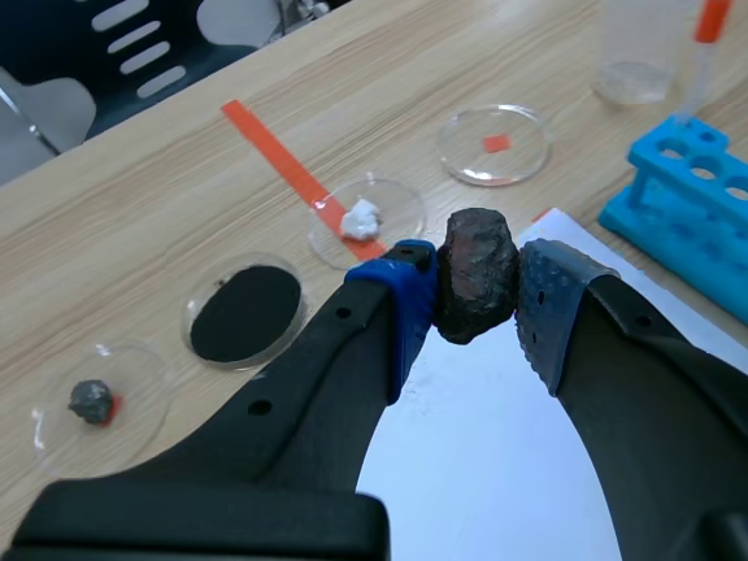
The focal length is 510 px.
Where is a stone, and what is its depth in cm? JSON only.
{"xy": [477, 255], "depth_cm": 11.9}
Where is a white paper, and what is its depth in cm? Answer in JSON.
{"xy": [481, 470], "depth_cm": 28.1}
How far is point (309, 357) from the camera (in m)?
0.09
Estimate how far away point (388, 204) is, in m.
0.41
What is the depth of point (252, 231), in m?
0.41
